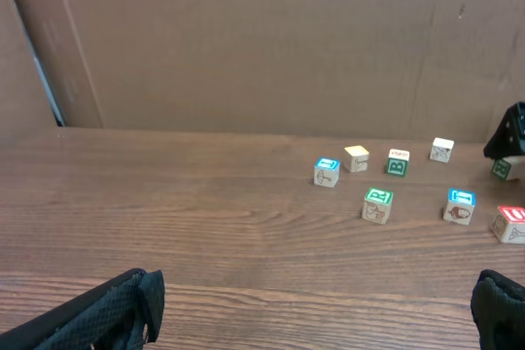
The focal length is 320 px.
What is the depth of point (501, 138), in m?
0.432
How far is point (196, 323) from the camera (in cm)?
26.8
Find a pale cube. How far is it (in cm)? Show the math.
Pixel: (513, 224)
Edges: (505, 242), (520, 207)
Apparent span = √((520 − 505)² + (242 − 207)²) = 38 px
Physical span ≈ 4.4 cm
Distance = focal length × physical span ÷ apparent span = 320 × 4.4 ÷ 38 = 37.1 cm
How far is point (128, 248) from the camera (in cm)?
34.5
